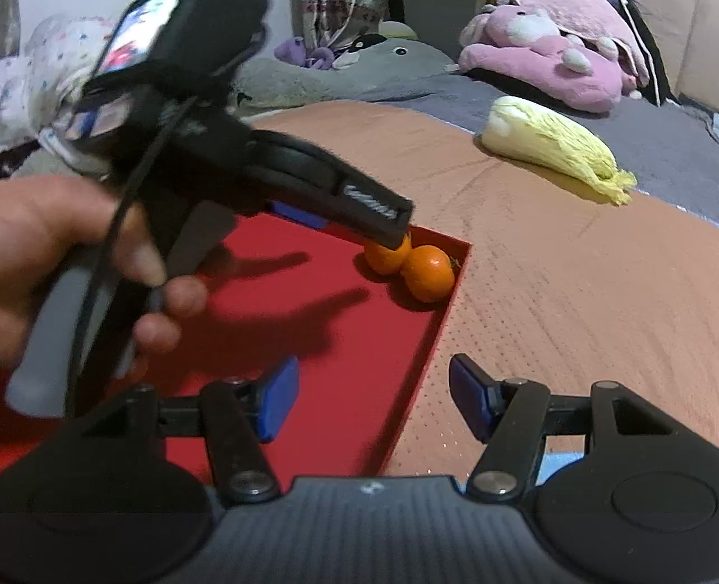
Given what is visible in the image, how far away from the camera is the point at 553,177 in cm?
45.6

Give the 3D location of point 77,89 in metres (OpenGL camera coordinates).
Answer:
(-0.550, 0.375, -0.596)

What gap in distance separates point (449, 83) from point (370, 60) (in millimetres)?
591

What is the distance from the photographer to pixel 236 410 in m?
0.083

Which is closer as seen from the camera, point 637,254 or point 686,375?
point 686,375

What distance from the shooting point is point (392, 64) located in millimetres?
1162

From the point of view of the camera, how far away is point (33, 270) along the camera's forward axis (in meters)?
0.116

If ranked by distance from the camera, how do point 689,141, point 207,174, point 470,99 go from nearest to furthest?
point 207,174 < point 470,99 < point 689,141

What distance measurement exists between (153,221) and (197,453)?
0.121m

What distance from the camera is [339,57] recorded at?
4.242 ft

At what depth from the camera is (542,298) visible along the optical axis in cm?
30.6

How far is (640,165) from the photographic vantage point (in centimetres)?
55.3

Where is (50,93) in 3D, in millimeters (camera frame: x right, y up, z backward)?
(-636, 384, -599)

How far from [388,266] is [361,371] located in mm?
87

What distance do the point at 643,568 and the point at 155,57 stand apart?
16.3 cm

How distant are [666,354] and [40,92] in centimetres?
106.6

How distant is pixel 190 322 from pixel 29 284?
153mm

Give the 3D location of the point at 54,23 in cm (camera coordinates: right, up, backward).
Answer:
(-71.7, 59.5, -61.1)

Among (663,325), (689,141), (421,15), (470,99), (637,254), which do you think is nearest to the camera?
(663,325)

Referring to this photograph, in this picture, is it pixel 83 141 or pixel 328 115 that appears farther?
pixel 328 115

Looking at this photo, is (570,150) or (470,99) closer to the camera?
(570,150)

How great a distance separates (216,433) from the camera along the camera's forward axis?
74mm

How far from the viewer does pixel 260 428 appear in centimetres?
9.5
